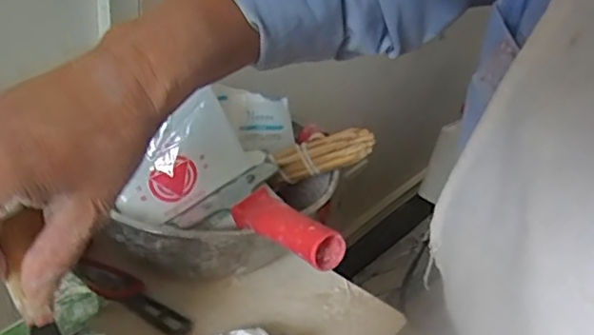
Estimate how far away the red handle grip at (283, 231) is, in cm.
45.5
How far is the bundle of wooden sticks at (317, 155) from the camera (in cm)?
56.0
